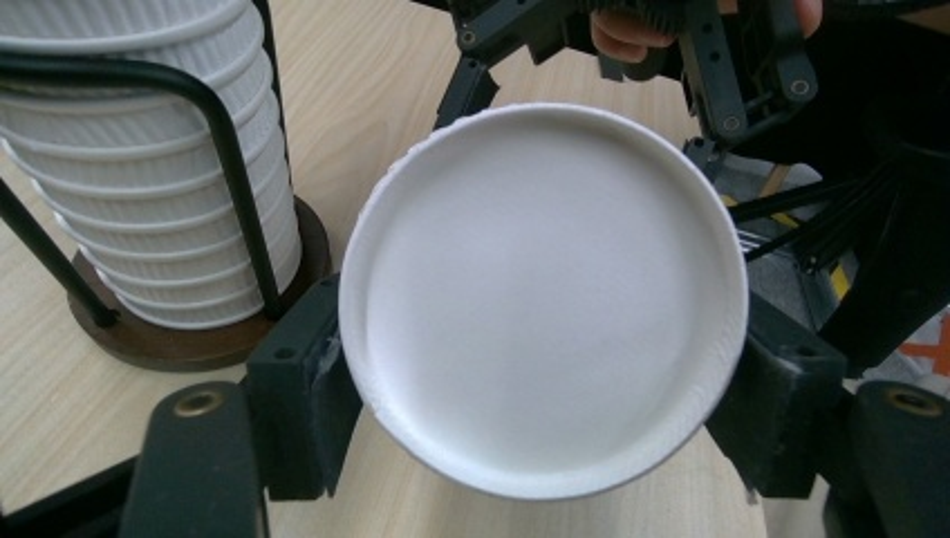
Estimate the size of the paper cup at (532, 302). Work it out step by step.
Real span ≈ 6.0 cm
Endpoints: (341, 302), (744, 302)
Apparent span = 744 − 341 = 403 px
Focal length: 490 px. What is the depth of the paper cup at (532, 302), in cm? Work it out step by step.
Distance from the camera = focal length × real span ÷ apparent span = 490 × 6.0 ÷ 403 = 7.3 cm
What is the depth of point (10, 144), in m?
0.13
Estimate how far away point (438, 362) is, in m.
0.07
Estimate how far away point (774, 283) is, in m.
1.25
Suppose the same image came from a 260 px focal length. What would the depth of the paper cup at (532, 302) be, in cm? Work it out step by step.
Distance from the camera = focal length × real span ÷ apparent span = 260 × 6.0 ÷ 403 = 3.9 cm
